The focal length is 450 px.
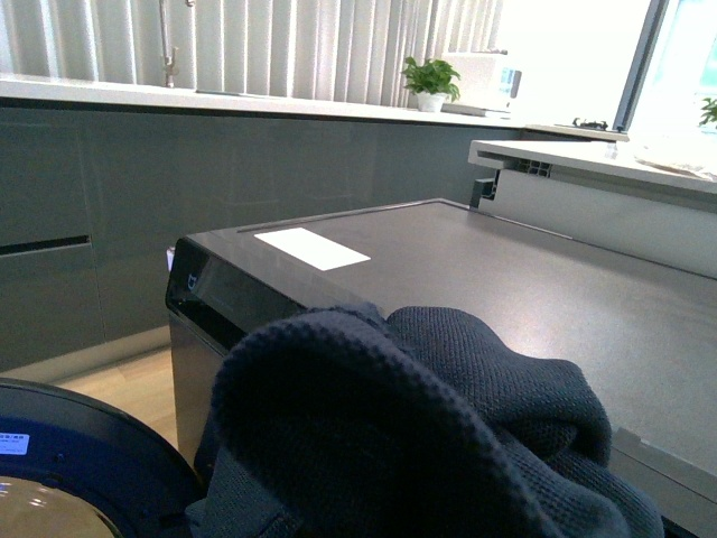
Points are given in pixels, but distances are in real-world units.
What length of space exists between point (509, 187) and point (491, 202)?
1.72 inches

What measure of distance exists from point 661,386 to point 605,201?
447 mm

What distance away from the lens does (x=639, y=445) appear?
27.6 cm

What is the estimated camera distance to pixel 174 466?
54.8cm

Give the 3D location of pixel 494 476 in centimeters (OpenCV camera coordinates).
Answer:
(2.0, 2.9, 6.4)

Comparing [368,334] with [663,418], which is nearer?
[368,334]

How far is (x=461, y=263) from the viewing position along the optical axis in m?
0.554

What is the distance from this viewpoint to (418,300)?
430 mm

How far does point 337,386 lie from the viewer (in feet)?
0.225

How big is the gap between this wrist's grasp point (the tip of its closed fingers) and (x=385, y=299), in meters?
0.323

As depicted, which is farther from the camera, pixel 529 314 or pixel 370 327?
pixel 529 314

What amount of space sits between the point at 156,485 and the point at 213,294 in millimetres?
258

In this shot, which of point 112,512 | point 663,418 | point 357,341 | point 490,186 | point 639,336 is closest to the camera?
point 357,341

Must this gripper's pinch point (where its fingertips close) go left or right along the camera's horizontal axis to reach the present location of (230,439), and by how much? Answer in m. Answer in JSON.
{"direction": "left", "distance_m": 0.029}

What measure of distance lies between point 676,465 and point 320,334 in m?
0.299

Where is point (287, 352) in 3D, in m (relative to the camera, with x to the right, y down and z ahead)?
(-0.011, 0.012, 0.068)

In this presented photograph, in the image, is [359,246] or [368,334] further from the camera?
[359,246]

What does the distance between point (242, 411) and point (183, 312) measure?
0.458 metres

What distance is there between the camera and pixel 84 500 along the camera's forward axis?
49.3cm

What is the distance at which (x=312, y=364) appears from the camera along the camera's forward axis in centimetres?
6.8

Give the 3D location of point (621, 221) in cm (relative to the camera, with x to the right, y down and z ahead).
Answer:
(41.1, -8.4, 69.5)

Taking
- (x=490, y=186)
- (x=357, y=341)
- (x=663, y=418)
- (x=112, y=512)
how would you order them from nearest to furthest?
(x=357, y=341) → (x=663, y=418) → (x=112, y=512) → (x=490, y=186)

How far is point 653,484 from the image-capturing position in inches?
10.64

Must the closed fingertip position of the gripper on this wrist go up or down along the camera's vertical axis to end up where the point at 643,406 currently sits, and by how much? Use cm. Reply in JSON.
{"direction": "down", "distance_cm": 7.1}

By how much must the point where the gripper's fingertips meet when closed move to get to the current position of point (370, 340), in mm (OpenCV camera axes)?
(-6, -13, -33)

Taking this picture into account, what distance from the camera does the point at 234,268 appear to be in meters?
0.440
